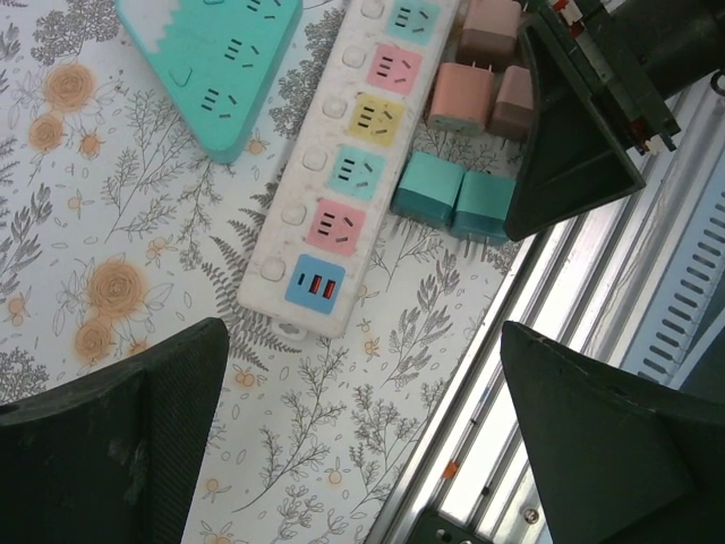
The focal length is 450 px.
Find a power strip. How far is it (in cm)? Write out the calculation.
Location: (340, 193)
Endpoints: (298, 136), (401, 172)
Size in the image = √((401 − 298)² + (172 − 136)²) = 109 px
Real size ≈ 7.8 cm
Depth = focal length × real size ÷ size in the image = 450 × 7.8 ÷ 109 = 32.2 cm
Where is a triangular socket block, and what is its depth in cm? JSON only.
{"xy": [215, 57], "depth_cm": 31.9}
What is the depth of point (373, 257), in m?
0.34
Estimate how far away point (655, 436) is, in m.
0.07
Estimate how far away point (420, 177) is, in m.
0.32
